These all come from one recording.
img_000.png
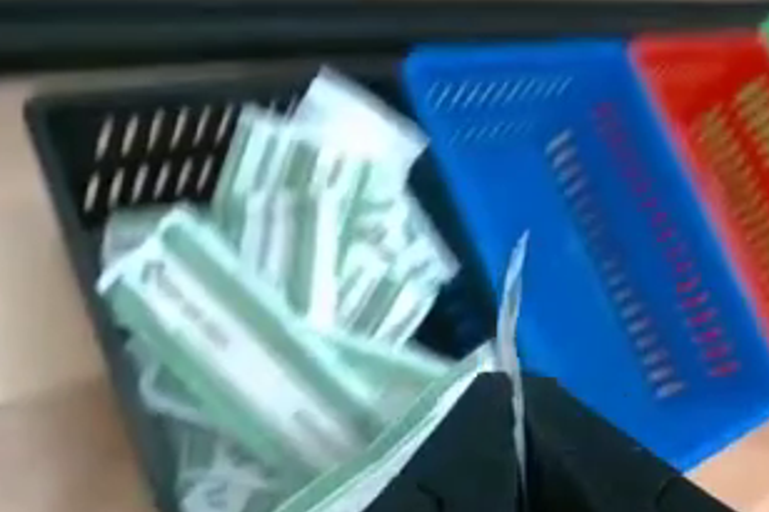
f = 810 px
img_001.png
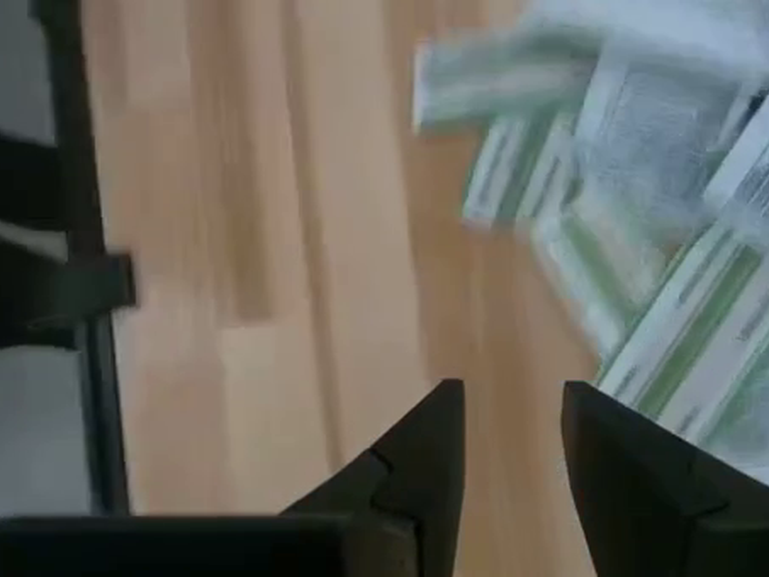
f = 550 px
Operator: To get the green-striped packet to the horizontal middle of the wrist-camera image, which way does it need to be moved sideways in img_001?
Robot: left
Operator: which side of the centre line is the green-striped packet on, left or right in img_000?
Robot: left
